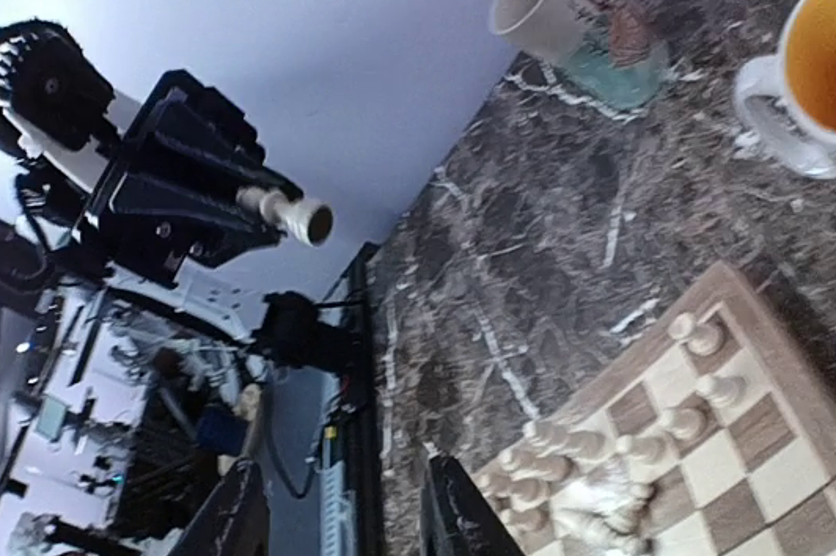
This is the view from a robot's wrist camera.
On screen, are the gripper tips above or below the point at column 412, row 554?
above

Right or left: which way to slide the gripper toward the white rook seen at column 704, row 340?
right

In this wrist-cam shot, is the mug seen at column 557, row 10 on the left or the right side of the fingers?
right

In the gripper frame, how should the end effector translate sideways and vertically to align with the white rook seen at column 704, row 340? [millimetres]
188 mm right and 74 mm down

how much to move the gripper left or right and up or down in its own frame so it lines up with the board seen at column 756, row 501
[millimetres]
188 mm right and 106 mm down

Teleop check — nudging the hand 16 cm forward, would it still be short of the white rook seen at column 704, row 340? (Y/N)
N

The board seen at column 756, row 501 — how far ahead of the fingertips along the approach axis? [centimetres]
3.4 cm

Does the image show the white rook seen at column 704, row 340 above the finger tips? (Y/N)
Y

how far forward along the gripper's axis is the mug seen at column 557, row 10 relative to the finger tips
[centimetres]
31.0 cm

